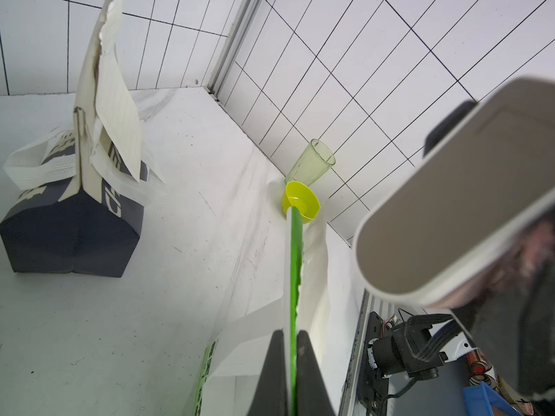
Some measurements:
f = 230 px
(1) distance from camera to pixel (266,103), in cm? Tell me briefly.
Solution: Relative to the camera, pixel (266,103) sits at a depth of 70.8 cm.
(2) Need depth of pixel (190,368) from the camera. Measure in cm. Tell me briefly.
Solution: Pixel (190,368) appears at a camera distance of 30.7 cm.
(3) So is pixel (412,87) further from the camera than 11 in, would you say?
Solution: yes
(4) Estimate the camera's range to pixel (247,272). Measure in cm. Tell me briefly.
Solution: Pixel (247,272) is at a depth of 43.7 cm.
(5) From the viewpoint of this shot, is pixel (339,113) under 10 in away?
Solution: no
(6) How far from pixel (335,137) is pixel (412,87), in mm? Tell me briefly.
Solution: Pixel (335,137) lies at a distance from pixel (412,87) of about 206 mm.
